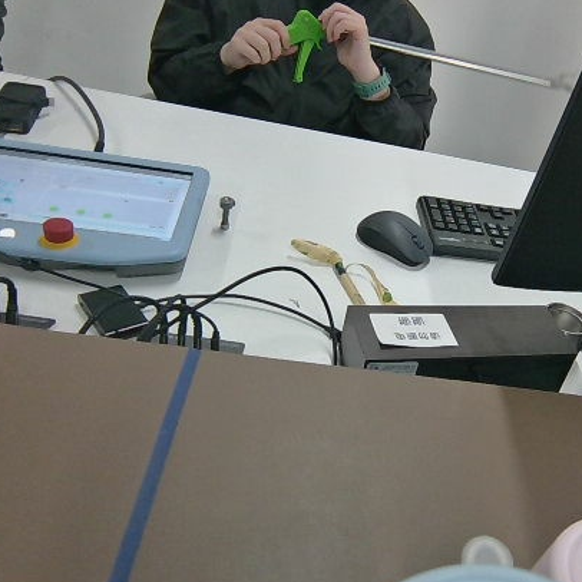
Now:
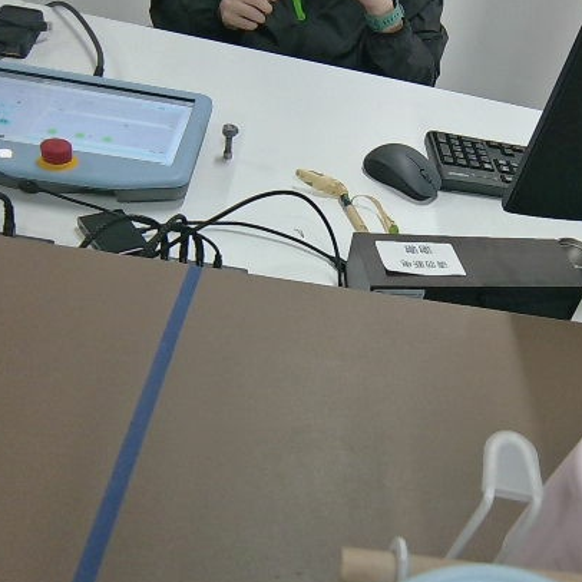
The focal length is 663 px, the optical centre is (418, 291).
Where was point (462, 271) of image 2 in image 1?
[454, 342]
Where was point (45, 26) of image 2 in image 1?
[47, 102]
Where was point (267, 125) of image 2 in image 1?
[263, 195]
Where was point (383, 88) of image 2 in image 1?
[373, 153]
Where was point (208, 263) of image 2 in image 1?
[206, 340]
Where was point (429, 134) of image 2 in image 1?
[420, 199]
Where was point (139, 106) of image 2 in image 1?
[139, 181]
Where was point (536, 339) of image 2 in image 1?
[527, 412]
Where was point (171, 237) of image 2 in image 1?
[170, 316]
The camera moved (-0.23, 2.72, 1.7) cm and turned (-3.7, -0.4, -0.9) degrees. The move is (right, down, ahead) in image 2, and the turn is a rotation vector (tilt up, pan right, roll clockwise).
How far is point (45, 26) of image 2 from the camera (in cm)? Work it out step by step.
In image 1: (47, 102)
Lens distortion: small
With the camera's turn undone = (47, 102) rotated by (3.7, 0.4, 0.9) degrees = (49, 50)
Shift in y = 50 - 26 = 24 px
Pixels from centre = 50 - 291 = -241 px
Depth = (focal length · move down - pixels from centre · move ahead) / shift = (663 · 2.72 - (-241) · 1.7) / 24 = (1803.36 - (-409.7)) / 24 = 2213.06 / 24 = 92.2 cm
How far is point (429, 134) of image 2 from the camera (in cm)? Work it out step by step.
In image 1: (420, 199)
Lens distortion: small
With the camera's turn undone = (420, 199) rotated by (3.7, 0.4, 0.9) degrees = (426, 155)
Shift in y = 155 - 134 = 21 px
Pixels from centre = 155 - 291 = -136 px
Depth = (focal length · move down - pixels from centre · move ahead) / shift = (663 · 2.72 - (-136) · 1.7) / 21 = (1803.36 - (-231.2)) / 21 = 2034.56 / 21 = 96.9 cm
